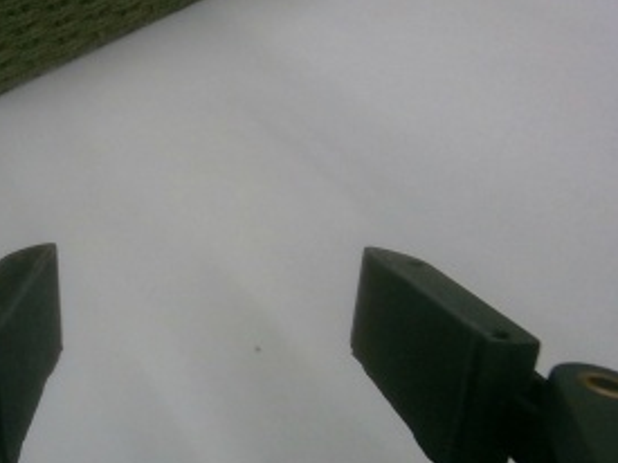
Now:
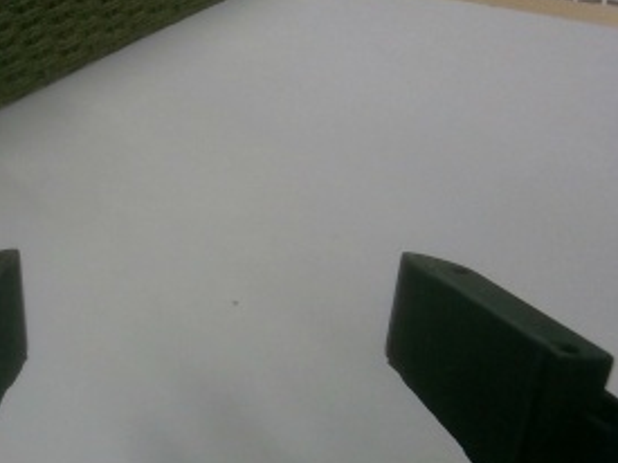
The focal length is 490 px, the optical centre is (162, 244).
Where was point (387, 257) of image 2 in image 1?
hidden
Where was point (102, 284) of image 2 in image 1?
[128, 300]
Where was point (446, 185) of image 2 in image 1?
[511, 240]
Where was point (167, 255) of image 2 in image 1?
[197, 277]
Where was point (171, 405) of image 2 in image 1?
[177, 447]
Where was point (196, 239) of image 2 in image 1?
[229, 263]
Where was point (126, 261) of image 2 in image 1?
[155, 278]
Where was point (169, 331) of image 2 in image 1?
[186, 365]
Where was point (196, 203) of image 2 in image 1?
[235, 220]
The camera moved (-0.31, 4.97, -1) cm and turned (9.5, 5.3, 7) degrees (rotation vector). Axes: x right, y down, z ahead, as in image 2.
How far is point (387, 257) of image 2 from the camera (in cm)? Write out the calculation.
Match in image 1: hidden, so can't triangulate
Depth by eye ≈ 22.7 cm
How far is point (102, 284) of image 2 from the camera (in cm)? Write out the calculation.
Match in image 1: (128, 300)
Lens distortion: small
With the camera's turn undone = (128, 300) rotated by (-9.5, -5.3, -7) degrees = (93, 392)
Disparity in y = 392 - 284 = 108 px
Pixels from centre = 392 - 244 = 148 px
Depth = (focal length × move down - pixels from centre × move ahead) / disparity = (490 × 4.97 - 148 × (-1)) / 108 = (2435.3 - (-148)) / 108 = 2583.3 / 108 = 23.9 cm
